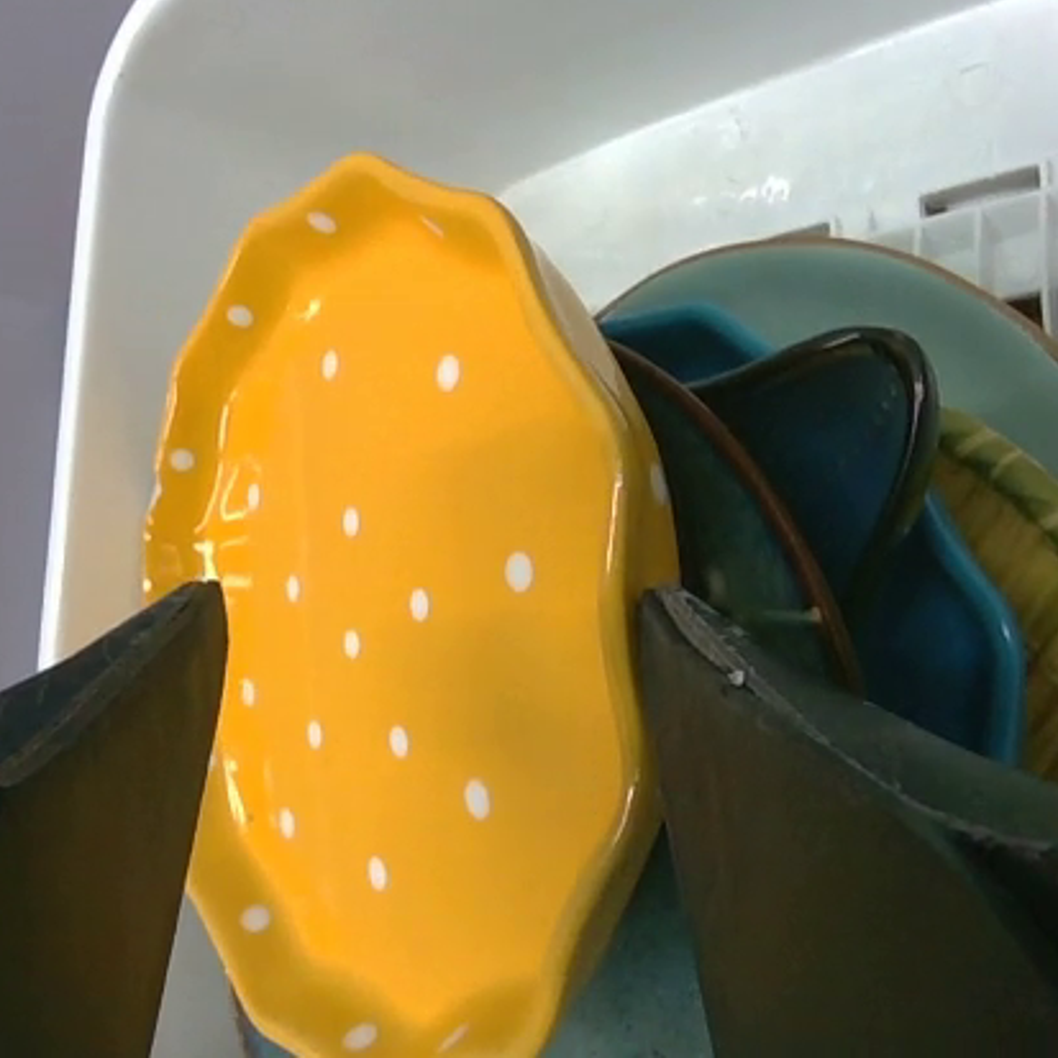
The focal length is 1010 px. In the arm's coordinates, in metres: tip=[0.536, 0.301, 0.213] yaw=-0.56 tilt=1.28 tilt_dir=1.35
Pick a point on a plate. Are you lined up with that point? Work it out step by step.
Plate: at (459, 505)
Going straight down, the gripper lands at: (526, 593)
Gap right in the image: about -0.014 m
Gap up in the image: about 0.017 m
Image right, in the arm's axes = (cos(yaw), sin(yaw)) = (cos(-0.56), sin(-0.56)) = (0.847, -0.531)
Image up, in the arm's axes = (-sin(yaw), cos(yaw)) = (0.531, 0.847)
Move = gap right * image right + gap up * image up = -0.014 * (0.847, -0.531) + 0.017 * (0.531, 0.847) = (-0.003, 0.022) m
New position = tip + move = (0.536, 0.301) + (-0.003, 0.022) = (0.533, 0.323) m
Distance to move = sqrt((-0.003)^2 + 0.022^2) = 0.022 m
Lined up (within 0.02 m)? 0.022 >= 0.02, so no
